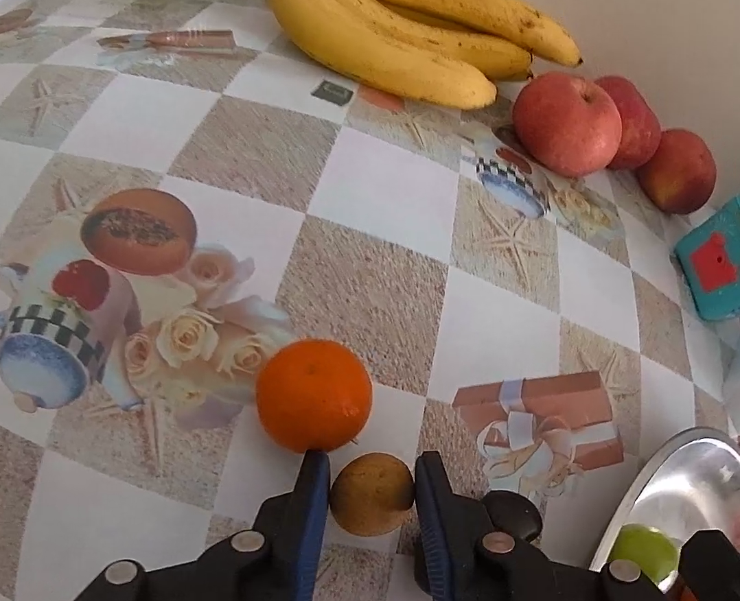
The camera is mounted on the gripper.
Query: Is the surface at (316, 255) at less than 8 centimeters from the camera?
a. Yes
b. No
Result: b.
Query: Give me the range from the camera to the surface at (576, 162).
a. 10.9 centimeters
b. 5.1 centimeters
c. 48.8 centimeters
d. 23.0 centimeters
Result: d.
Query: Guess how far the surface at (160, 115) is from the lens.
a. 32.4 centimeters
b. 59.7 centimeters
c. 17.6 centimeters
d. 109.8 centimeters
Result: c.
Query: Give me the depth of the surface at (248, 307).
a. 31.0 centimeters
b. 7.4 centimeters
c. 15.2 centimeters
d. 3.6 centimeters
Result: c.
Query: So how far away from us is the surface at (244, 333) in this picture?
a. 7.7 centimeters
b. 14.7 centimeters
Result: b.
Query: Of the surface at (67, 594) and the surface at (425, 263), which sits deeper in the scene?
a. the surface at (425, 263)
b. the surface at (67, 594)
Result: a.
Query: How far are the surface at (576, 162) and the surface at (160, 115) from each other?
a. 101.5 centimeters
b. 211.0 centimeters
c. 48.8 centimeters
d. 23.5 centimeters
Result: d.
